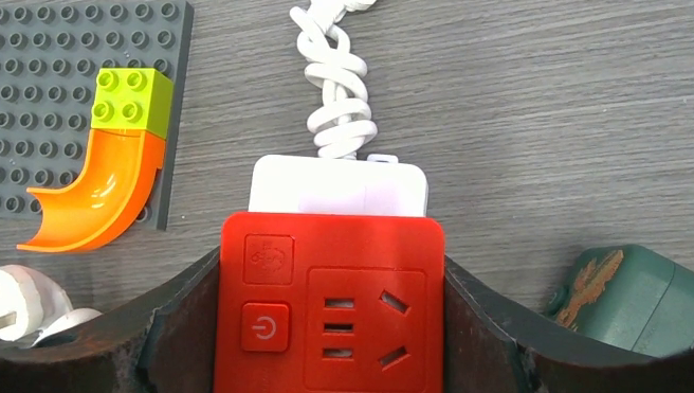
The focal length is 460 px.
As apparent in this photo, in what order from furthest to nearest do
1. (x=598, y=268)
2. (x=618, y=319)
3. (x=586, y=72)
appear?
(x=586, y=72), (x=598, y=268), (x=618, y=319)

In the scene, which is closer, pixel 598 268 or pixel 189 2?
pixel 598 268

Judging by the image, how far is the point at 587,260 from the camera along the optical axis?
190 millimetres

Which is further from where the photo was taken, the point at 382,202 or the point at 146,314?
the point at 382,202

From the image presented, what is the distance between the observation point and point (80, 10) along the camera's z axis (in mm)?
265

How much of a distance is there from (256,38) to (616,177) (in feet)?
0.638

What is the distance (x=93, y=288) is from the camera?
0.810 feet

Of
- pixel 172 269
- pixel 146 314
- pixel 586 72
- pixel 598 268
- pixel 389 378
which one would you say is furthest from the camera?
pixel 172 269

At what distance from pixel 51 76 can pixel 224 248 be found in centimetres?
21.1

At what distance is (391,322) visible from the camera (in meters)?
0.119

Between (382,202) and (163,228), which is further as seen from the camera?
(163,228)

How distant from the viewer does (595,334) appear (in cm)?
15.2

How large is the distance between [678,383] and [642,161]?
200 mm

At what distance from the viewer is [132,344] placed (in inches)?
2.97

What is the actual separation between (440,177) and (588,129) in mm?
72

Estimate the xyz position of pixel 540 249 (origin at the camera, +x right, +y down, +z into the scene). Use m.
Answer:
(0.089, 0.025, 0.211)

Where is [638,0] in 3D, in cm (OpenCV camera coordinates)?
(13.9, -9.3, 22.1)

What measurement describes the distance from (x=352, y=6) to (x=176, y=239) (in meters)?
0.152

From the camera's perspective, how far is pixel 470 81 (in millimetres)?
229

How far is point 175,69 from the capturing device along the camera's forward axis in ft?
0.816

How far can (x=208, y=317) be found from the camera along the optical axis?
4.58 inches

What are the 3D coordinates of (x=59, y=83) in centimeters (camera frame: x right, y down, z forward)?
(-16.5, -6.5, 26.0)

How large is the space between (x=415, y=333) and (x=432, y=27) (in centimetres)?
17.2
